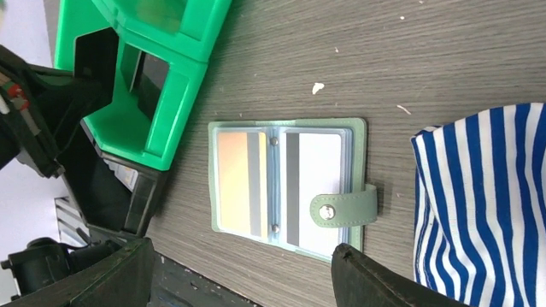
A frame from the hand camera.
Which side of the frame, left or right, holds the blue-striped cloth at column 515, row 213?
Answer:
right
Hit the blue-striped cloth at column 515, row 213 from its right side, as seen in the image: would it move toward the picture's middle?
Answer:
yes
